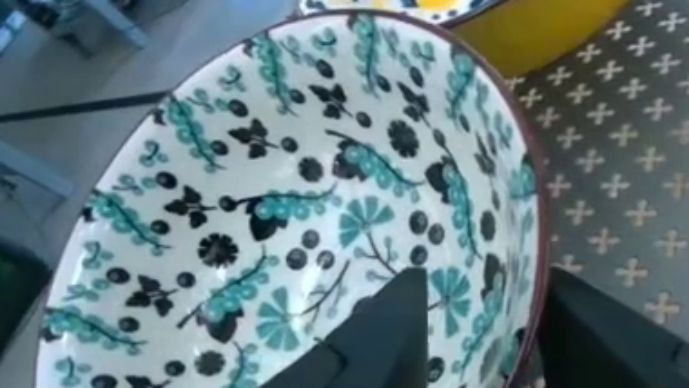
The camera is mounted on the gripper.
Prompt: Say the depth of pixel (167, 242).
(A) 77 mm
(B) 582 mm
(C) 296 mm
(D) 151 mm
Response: D

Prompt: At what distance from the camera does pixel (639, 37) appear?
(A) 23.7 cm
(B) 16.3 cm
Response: B

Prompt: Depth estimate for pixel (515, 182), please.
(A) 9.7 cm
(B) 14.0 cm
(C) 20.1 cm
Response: A

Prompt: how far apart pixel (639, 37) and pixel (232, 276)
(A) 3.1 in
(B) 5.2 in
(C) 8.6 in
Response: B

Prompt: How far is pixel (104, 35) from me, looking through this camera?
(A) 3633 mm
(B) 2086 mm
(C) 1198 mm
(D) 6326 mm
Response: A

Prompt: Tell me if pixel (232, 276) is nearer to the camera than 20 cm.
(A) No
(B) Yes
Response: B

